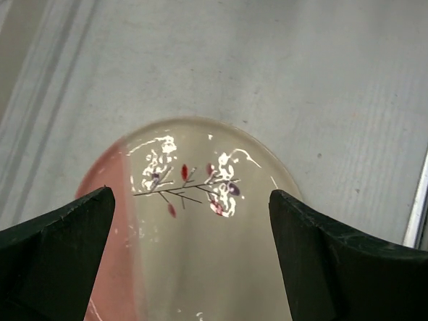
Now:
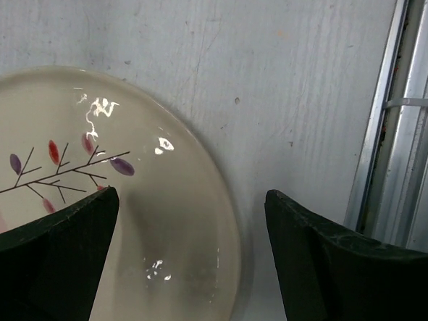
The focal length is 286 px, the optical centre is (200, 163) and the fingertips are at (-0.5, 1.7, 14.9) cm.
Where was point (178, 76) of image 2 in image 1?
[279, 134]
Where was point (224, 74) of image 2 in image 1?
[311, 137]
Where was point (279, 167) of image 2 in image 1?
[347, 205]
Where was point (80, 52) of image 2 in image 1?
[213, 111]
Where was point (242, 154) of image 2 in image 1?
[320, 193]
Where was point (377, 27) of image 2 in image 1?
[425, 120]
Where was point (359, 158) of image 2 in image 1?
[411, 209]
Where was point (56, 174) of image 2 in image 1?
[182, 188]
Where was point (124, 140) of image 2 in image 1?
[238, 171]
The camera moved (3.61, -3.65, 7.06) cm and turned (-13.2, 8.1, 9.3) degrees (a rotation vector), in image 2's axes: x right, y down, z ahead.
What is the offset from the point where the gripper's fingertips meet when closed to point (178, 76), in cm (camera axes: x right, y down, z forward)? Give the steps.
Match in image 1: (279, 134)
Lens distortion: small
Corrected for the turn = (279, 134) rotated by (13.2, -8.1, -9.3) degrees = (229, 57)
Shift in x = 229 − 178 = 51 px
Pixels from centre = 229 − 200 = 29 px
Depth = (focal length × move right − pixels from centre × move ahead) / shift = (286 × 3.61 − 29 × 7.06) / 51 = (1032.46 − 204.74) / 51 = 827.72 / 51 = 16.2 cm
Right of the camera = (x − centre x) × depth / focal length = (178 − 200) × 16.2 / 286 = -1.2 cm
Down from the camera = (y − centre y) × depth / focal length = (76 − 163) × 16.2 / 286 = -4.9 cm
From the fingertips = (right, down, depth) − fingertips = (-1.2, -4.9, 16.2) − (-0.5, 1.7, 14.9) = (-0.7, -6.6, 1.3) cm
Would closing now pinch that exact spot? no
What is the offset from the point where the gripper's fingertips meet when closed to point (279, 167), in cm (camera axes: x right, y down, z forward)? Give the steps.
Match in image 1: (347, 205)
Lens distortion: small
Corrected for the turn = (347, 205) rotated by (13.2, -8.1, -9.3) degrees = (299, 119)
Shift in y = 119 − 167 = -48 px
Pixels from centre = 119 − 163 = -44 px
Depth = (focal length × move down − pixels from centre × move ahead) / shift = (286 × (-3.65) − (-44) × 7.06) / (-48) = (-1043.9 − (-310.64)) / (-48) = -733.26 / (-48) = 15.3 cm
Right of the camera = (x − centre x) × depth / focal length = (279 − 200) × 15.3 / 286 = 4.2 cm
Down from the camera = (y − centre y) × depth / focal length = (167 − 163) × 15.3 / 286 = 0.2 cm
From the fingertips = (right, down, depth) − fingertips = (4.2, 0.2, 15.3) − (-0.5, 1.7, 14.9) = (4.7, -1.5, 0.4) cm
Would closing now pinch that exact spot? maybe
